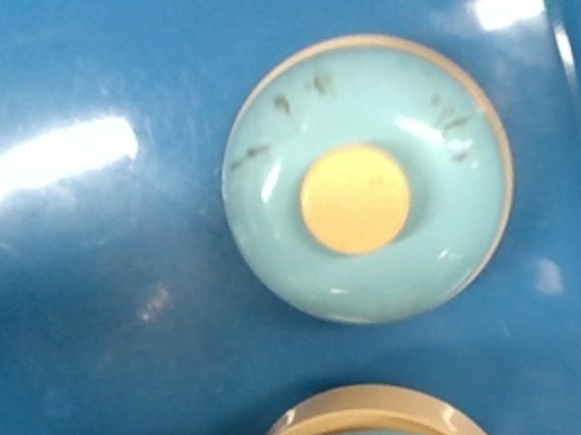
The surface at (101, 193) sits 19.1 cm from the camera.
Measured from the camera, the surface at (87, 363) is 19.8 cm away.
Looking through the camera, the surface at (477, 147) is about 14.3 cm away.
